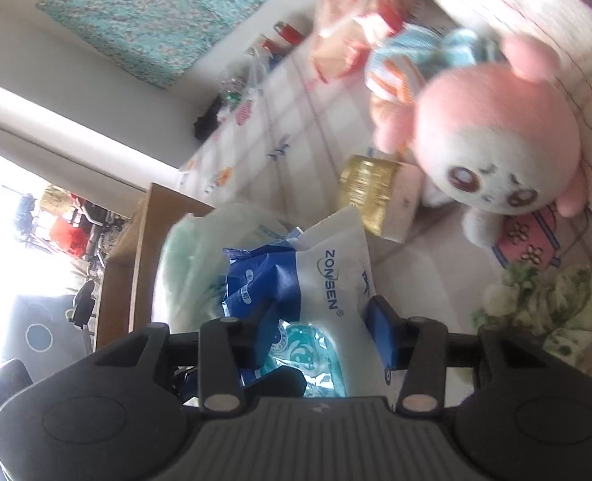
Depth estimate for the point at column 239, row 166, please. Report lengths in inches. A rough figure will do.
22 in.

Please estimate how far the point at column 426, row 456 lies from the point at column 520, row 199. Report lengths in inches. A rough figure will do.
6 in.

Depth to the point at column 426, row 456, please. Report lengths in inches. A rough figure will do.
2 in.

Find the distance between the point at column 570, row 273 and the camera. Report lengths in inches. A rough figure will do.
6 in.

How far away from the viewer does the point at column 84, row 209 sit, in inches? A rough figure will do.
79 in.

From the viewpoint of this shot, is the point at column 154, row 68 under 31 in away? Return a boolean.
False

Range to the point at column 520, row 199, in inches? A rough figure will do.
6 in.

